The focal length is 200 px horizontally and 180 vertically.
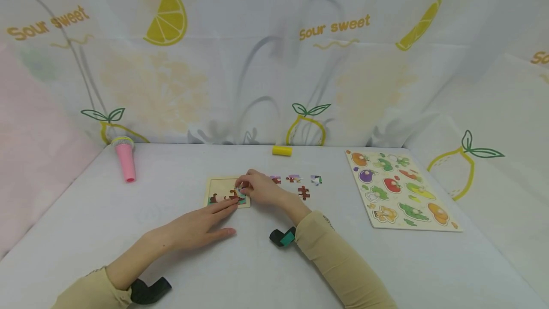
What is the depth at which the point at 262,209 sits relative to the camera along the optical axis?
18.60 inches

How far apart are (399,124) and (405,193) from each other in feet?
0.826

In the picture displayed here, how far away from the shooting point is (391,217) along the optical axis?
1.559 ft

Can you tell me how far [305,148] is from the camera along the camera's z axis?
2.168ft

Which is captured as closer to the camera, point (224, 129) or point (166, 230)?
point (166, 230)

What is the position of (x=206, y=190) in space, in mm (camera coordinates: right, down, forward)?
(-180, 98, 497)

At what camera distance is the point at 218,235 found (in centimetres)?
38.4

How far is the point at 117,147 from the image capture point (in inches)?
21.43

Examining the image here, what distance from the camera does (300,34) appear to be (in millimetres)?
453

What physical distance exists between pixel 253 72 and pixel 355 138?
0.399 m

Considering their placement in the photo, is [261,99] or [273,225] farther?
[261,99]

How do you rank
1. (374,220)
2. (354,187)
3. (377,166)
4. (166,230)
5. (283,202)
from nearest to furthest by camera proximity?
1. (166,230)
2. (283,202)
3. (374,220)
4. (354,187)
5. (377,166)

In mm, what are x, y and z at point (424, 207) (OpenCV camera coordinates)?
(359, 147, 502)

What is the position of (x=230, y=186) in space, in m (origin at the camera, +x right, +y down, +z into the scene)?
(-0.125, 0.090, 0.515)

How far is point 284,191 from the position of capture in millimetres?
427

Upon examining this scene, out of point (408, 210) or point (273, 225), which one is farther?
point (408, 210)

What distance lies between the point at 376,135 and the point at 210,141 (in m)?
0.541

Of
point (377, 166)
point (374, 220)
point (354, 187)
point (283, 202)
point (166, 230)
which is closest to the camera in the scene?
point (166, 230)

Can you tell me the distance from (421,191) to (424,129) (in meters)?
0.227

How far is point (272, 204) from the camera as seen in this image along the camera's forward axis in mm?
425

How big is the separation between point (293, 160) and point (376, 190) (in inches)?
9.62

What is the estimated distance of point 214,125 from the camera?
598mm

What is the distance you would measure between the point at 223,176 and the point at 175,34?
370mm
